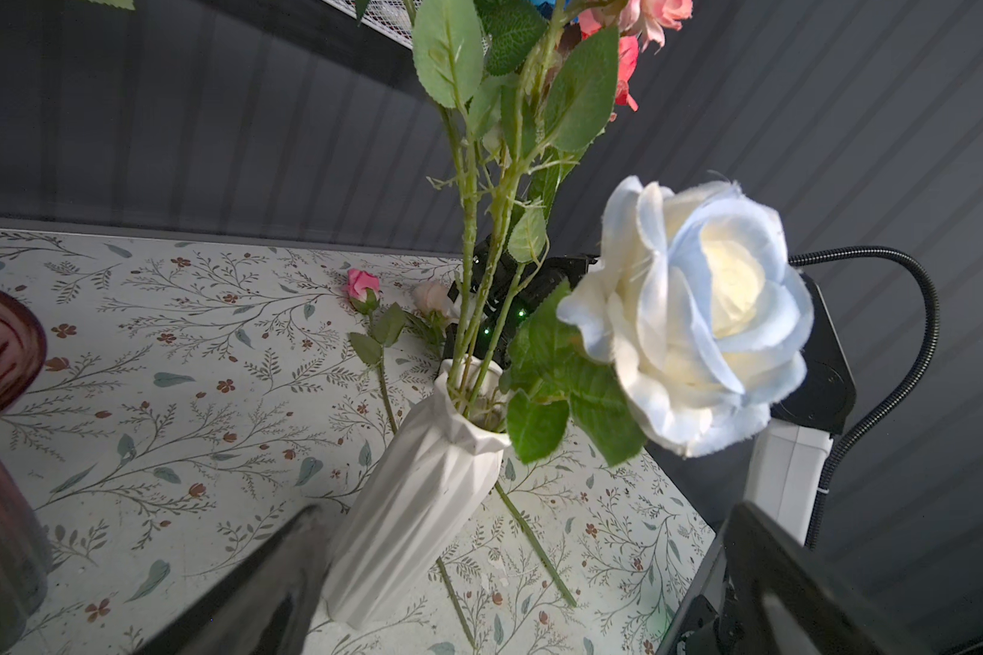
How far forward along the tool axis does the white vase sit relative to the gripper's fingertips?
Approximately 124 millimetres.
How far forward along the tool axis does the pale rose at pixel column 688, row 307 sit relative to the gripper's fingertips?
Approximately 32 millimetres.
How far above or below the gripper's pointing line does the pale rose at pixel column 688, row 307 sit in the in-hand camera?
37 millimetres up.
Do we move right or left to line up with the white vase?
Left.
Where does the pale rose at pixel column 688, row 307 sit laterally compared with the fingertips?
44 millimetres right.
